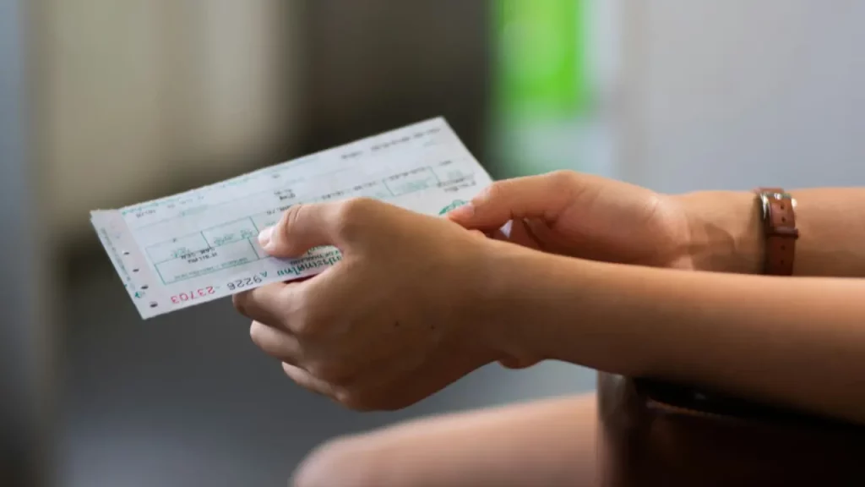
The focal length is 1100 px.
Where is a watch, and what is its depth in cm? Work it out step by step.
Pixel: (778, 231)
Edges: (775, 188), (781, 275)
Apparent size = sqrt((781 - 775)**2 + (275 - 188)**2) = 87 px
Actual size ~ 4.6 cm
Depth = focal length * actual size / apparent size = 1100 * 4.6 / 87 = 58.2 cm
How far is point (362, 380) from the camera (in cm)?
48.6
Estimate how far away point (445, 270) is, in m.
0.470
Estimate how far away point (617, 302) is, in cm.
47.2
